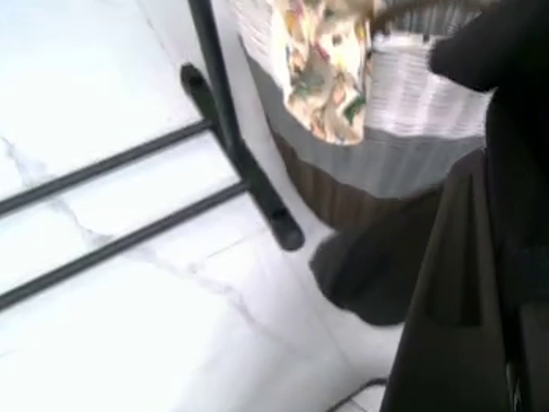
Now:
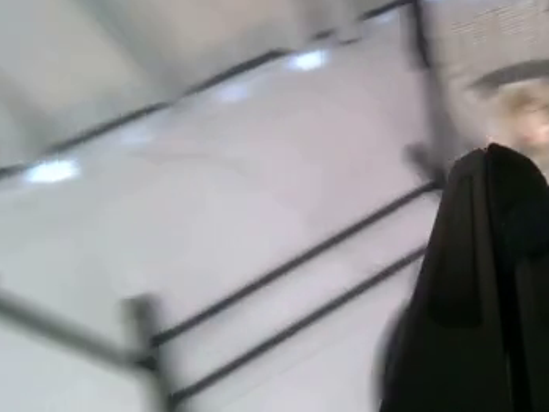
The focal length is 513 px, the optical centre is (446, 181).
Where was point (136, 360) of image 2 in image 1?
out of view
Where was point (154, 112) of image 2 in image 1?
out of view
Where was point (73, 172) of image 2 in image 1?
out of view
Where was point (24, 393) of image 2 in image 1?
out of view
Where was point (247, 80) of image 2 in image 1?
out of view
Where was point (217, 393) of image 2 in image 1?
out of view
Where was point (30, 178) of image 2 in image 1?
out of view
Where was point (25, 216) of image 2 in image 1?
out of view
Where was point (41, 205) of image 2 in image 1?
out of view
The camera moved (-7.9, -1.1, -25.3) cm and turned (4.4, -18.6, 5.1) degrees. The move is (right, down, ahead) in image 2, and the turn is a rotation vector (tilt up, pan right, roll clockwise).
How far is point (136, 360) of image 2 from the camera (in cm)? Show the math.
Match in image 1: out of view, so can't triangulate
Depth by eye: about 104.0 cm
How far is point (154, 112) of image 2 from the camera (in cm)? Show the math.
Match in image 1: out of view, so can't triangulate
Depth by eye: about 147.4 cm
